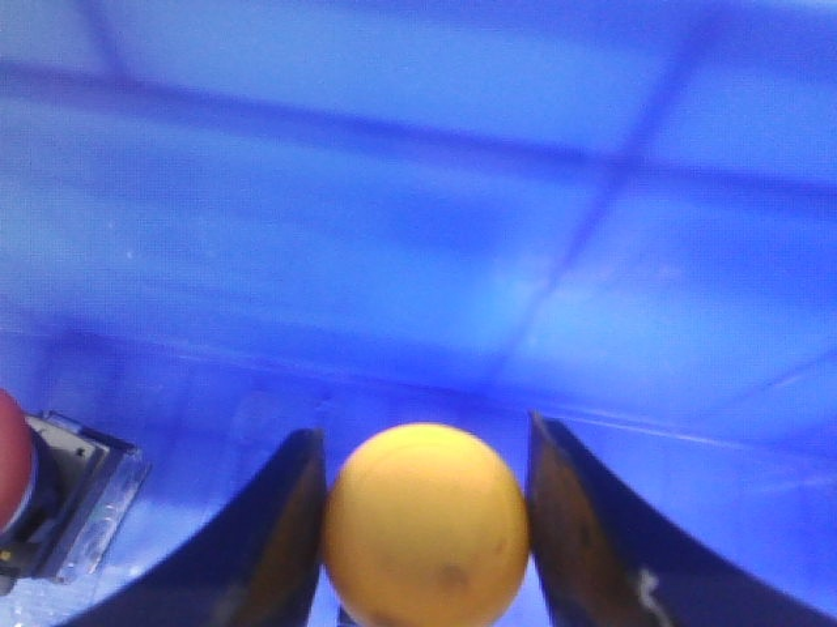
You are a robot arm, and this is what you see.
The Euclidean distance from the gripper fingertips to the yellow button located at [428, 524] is 1.5 centimetres.
